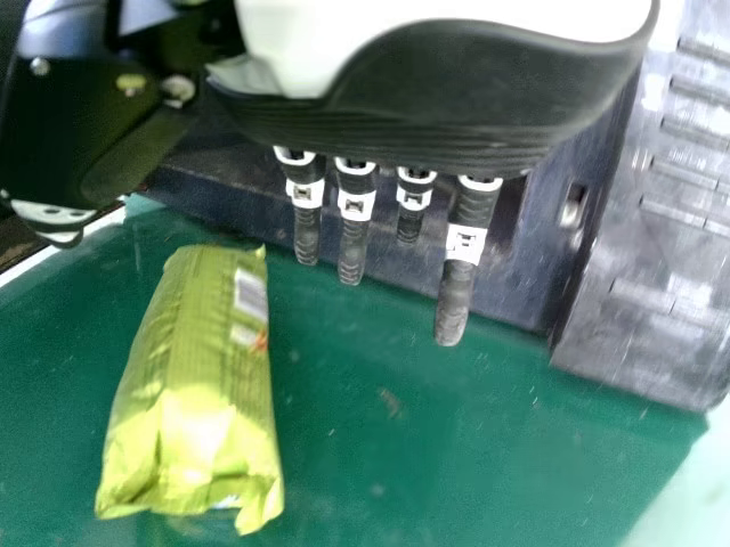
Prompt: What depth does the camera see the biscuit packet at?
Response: 11.5 cm

